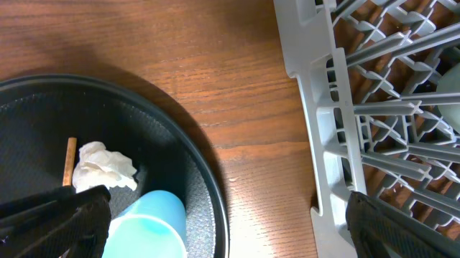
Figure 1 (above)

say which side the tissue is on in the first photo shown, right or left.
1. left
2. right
1.
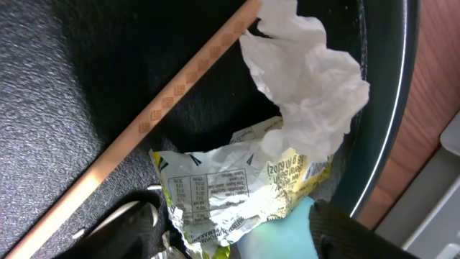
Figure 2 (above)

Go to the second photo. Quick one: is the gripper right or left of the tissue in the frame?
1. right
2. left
2.
